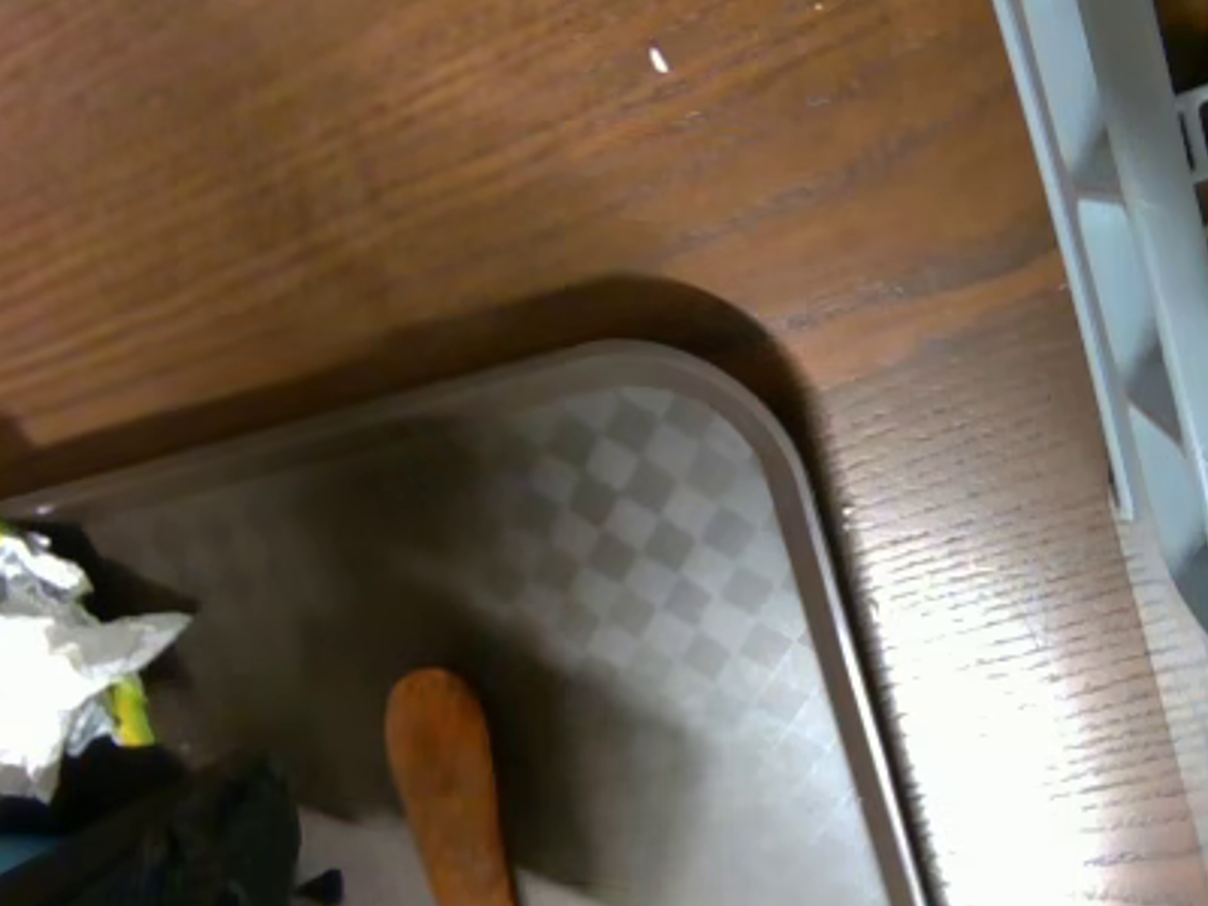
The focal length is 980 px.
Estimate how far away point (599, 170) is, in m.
0.251
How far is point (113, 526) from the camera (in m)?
0.311
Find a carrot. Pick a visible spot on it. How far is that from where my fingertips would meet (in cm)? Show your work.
Where the fingertips would meet: pixel (747, 826), depth ~ 9.5 cm
Carrot: pixel (433, 726), depth ~ 28.3 cm
Forward = object depth - fingertip depth = 28.3 - 9.5 = 18.8 cm
Right of the fingertips ~ -9.1 cm
Down from the fingertips ~ 4.0 cm
Straight-line distance = sqrt(forward**2 + right**2 + down**2) = sqrt(18.8**2 + (-9.1)**2 + 4.0**2) = 21.3 cm
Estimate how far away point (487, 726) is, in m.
0.307
